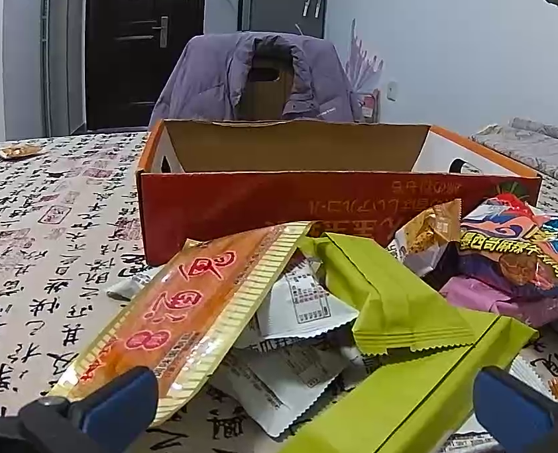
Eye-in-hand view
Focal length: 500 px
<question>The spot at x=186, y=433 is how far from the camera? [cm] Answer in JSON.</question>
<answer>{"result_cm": 20.1}</answer>
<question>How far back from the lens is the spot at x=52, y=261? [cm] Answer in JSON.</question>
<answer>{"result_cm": 35.3}</answer>
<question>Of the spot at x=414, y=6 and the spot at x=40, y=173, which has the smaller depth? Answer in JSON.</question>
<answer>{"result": "spot at x=40, y=173"}</answer>
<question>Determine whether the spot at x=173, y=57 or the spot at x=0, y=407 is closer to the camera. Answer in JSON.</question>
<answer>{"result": "spot at x=0, y=407"}</answer>
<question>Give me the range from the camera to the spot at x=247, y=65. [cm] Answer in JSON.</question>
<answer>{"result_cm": 134.2}</answer>
